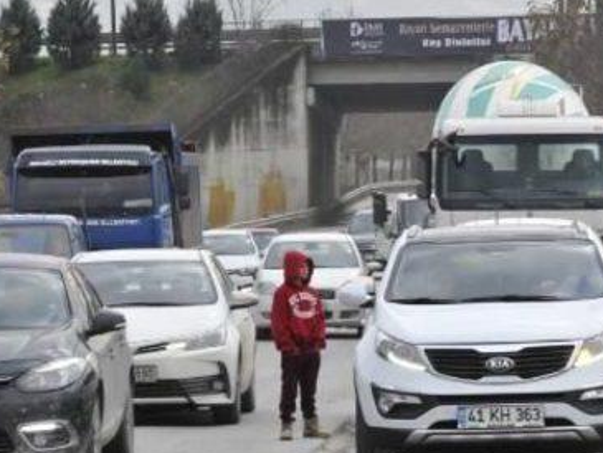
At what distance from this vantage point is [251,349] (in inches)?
818

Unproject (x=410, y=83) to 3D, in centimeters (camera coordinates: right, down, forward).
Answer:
(391, -513, 7784)

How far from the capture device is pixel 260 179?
247ft

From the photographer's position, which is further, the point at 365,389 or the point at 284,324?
the point at 284,324

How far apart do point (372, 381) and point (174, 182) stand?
18070mm

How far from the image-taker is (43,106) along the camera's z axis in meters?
64.0

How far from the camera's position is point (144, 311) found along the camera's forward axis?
64.9 ft

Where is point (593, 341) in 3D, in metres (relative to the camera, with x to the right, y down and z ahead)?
(1.87, 0.73, 13.82)

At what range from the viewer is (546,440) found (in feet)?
44.5

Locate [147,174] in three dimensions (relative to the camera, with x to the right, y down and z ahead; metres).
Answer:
(-2.13, -0.72, 30.15)

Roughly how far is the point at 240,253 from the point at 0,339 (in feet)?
90.8

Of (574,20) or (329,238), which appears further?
(574,20)

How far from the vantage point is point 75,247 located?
2645 centimetres

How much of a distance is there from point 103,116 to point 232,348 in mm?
49053

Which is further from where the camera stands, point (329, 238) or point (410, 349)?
point (329, 238)

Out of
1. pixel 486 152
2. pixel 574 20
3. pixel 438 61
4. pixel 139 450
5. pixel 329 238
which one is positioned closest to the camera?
pixel 139 450

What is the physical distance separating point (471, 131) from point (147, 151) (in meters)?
5.63

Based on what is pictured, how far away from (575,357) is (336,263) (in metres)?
20.0

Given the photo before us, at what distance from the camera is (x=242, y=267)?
39.3 metres

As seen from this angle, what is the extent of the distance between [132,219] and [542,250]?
49.3 feet

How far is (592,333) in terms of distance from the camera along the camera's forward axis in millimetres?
13846

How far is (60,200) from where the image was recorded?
98.4 feet

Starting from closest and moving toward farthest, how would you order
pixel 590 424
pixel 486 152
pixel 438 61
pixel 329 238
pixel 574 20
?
pixel 590 424, pixel 486 152, pixel 329 238, pixel 574 20, pixel 438 61
